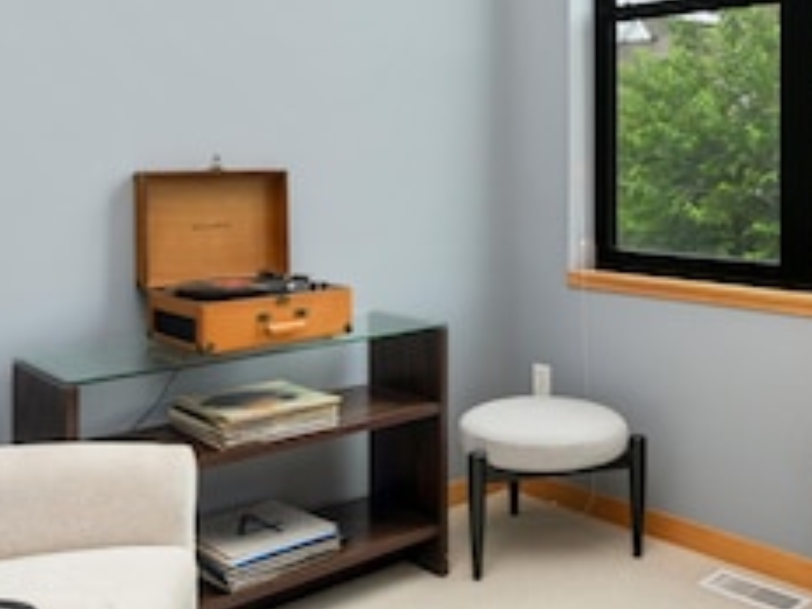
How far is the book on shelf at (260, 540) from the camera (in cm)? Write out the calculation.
Opposite edges: (201, 573), (340, 527)
True span ≈ 36.3 cm
Span in pixels = √((340 - 201)² + (573 - 527)²) = 146 px
Focal length ≈ 1010 px
Depth = focal length · true span / span in pixels = 1010 · 36.3 / 146 = 251.1 cm
